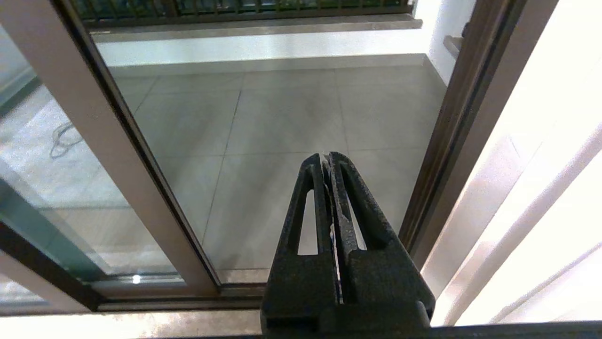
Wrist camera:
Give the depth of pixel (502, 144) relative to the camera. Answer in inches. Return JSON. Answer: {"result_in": 13.7}
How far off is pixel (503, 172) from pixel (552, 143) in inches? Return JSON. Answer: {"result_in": 2.9}
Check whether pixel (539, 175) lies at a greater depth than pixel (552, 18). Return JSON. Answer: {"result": true}
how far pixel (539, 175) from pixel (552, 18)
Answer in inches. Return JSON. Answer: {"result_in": 5.8}
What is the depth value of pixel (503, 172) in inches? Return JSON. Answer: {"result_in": 13.9}
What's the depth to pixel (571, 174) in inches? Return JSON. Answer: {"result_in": 10.7}
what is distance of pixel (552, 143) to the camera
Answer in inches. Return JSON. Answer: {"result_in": 11.1}
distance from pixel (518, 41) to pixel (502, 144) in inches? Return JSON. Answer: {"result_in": 4.5}
